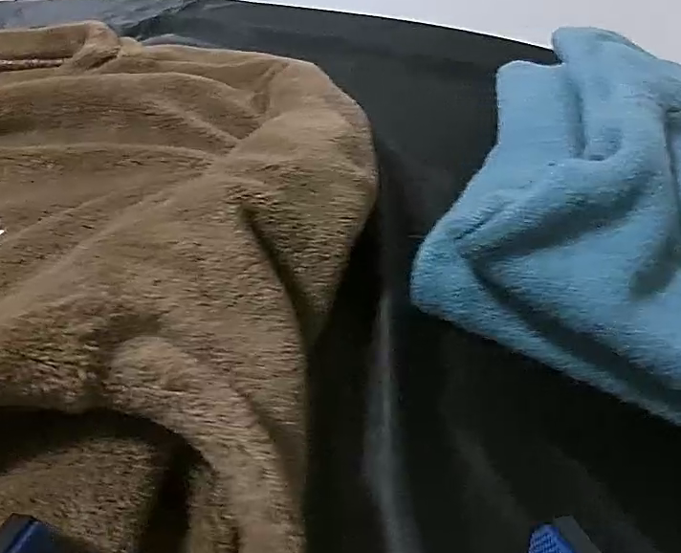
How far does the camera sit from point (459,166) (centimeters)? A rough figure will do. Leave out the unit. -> 29
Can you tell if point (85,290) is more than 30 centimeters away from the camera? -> no
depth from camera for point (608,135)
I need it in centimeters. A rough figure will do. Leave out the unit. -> 22
